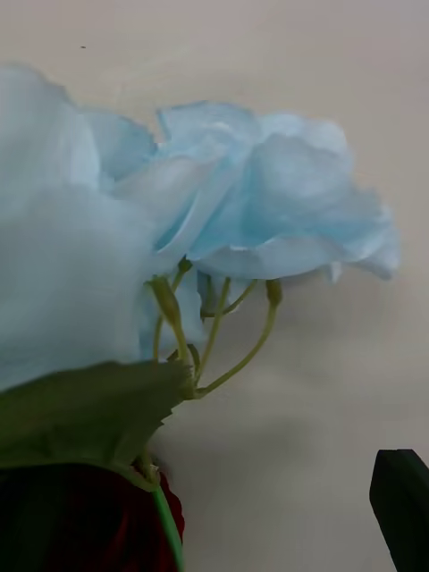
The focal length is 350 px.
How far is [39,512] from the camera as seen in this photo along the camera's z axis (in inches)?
2.09

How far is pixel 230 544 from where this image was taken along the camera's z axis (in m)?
0.157

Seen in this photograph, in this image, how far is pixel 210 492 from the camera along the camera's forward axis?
156 mm

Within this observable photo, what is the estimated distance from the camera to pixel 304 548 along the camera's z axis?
152mm

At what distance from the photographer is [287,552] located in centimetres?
15.4

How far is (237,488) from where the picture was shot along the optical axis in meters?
0.154

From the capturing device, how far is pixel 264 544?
0.155 meters

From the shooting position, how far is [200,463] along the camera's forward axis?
6.10 inches

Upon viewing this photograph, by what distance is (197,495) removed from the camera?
6.18 inches
